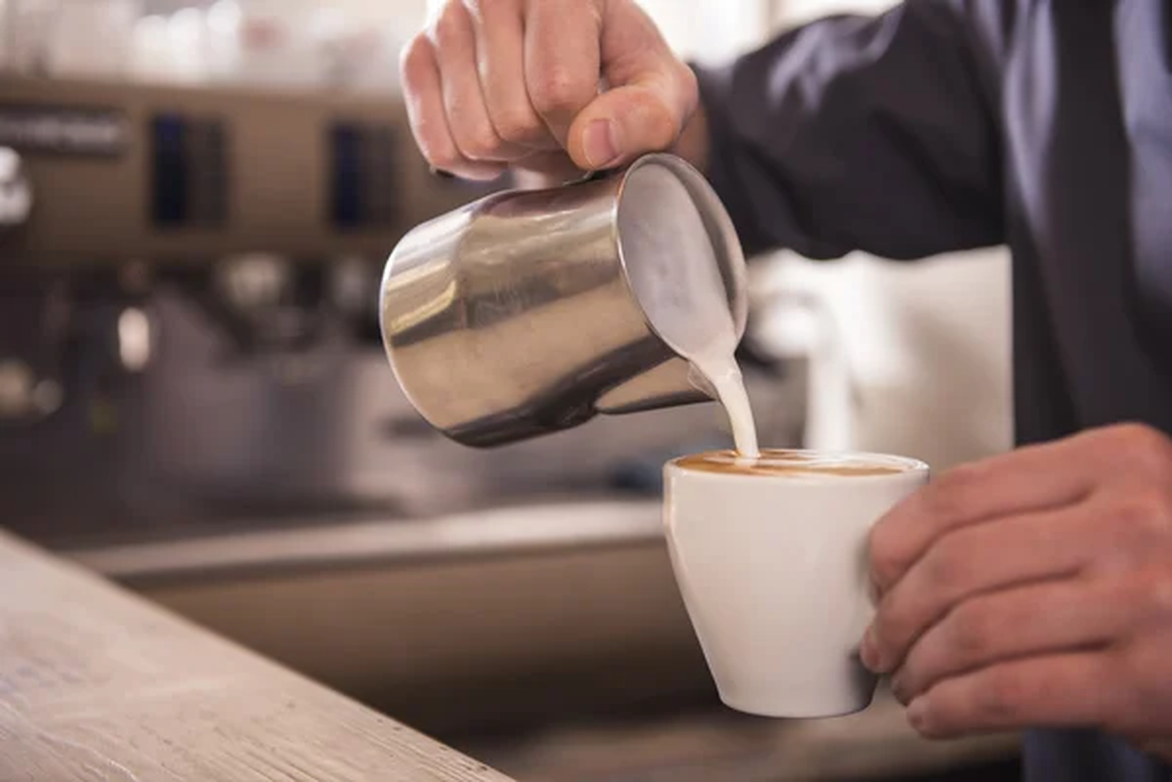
1. Of the stainless steel milk pitcher and the cup rim, name the bigger one.
The stainless steel milk pitcher.
2. depth from camera for the stainless steel milk pitcher
Use centimeters.
62.1 centimetres from the camera.
3. To pick up the white ceramic cup, how wide is it across in centimeters?
Somewhere near 7.4 centimetres.
